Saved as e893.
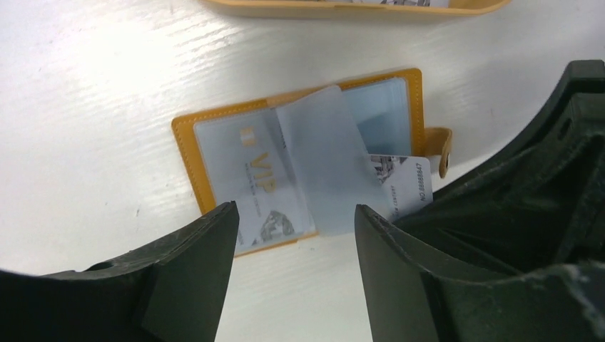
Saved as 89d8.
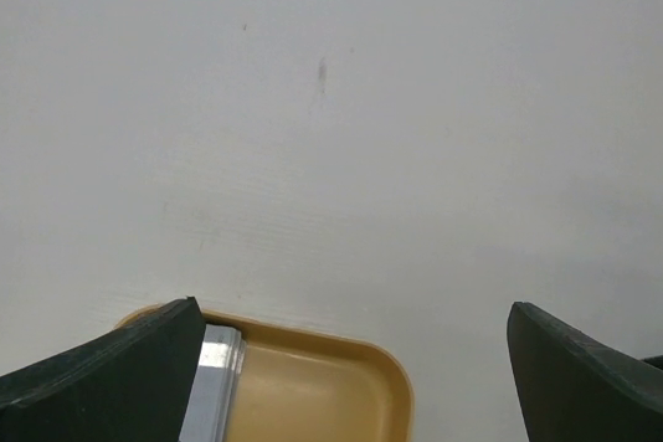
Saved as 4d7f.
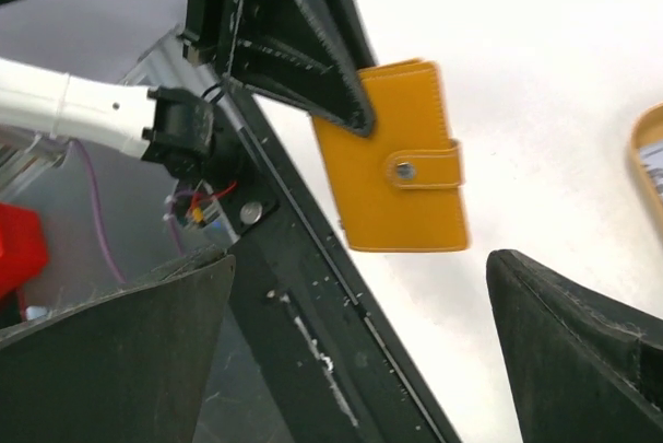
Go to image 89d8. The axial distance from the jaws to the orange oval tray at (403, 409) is 64 mm.
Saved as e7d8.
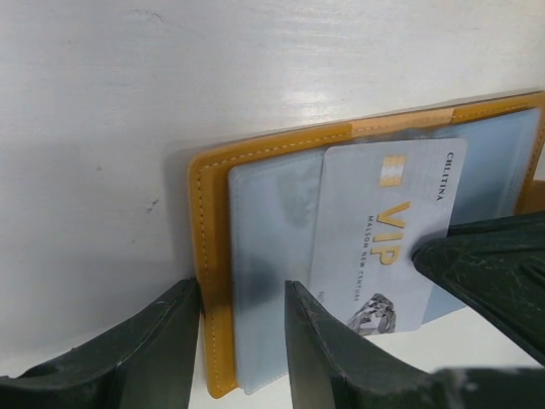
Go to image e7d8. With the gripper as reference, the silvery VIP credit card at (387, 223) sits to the right.
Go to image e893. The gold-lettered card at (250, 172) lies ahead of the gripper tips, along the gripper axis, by 48 mm.
